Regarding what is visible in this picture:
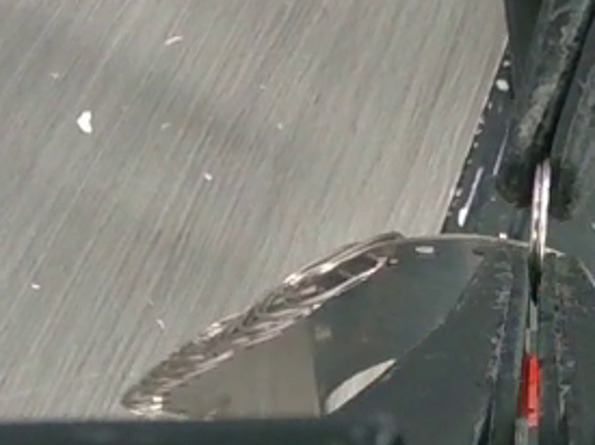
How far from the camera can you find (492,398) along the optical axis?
85 millimetres

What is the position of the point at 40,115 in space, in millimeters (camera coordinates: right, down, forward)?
(-117, -52, 485)

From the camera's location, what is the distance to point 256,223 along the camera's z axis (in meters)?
0.503

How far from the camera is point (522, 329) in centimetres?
10.6

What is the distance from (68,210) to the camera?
1.565ft

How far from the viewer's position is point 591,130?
13.8 centimetres

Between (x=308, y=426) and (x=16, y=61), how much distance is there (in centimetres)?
47.8

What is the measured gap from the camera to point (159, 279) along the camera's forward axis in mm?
480

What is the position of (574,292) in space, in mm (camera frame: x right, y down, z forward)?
(34, 9, 114)

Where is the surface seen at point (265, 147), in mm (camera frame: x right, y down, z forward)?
(-15, -40, 517)

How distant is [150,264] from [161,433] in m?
0.448

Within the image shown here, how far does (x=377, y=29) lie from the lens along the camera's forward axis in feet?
1.841

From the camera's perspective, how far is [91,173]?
0.485 meters

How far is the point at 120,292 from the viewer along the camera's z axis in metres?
0.473
